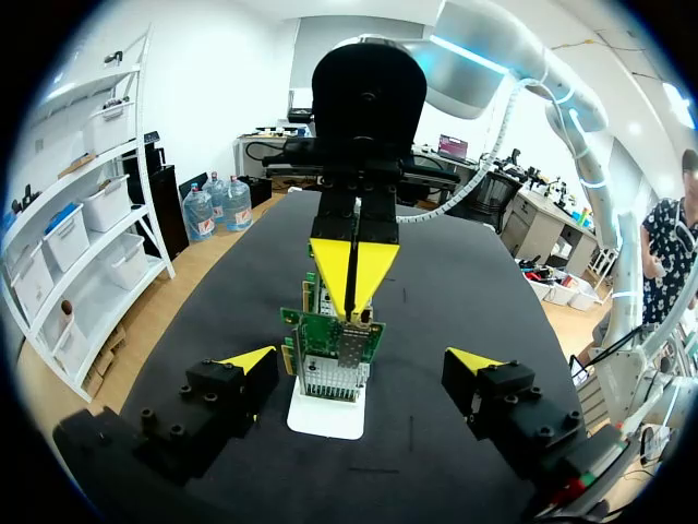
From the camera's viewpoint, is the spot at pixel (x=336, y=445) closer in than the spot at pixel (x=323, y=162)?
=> Nope
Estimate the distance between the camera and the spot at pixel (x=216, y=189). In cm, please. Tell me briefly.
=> Close to 165.7 centimetres.
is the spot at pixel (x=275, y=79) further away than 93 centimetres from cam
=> Yep
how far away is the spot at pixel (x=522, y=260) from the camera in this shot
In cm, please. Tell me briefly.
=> Its depth is about 167.1 centimetres.
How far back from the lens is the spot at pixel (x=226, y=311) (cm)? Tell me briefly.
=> Roughly 29.7 centimetres from the viewpoint.
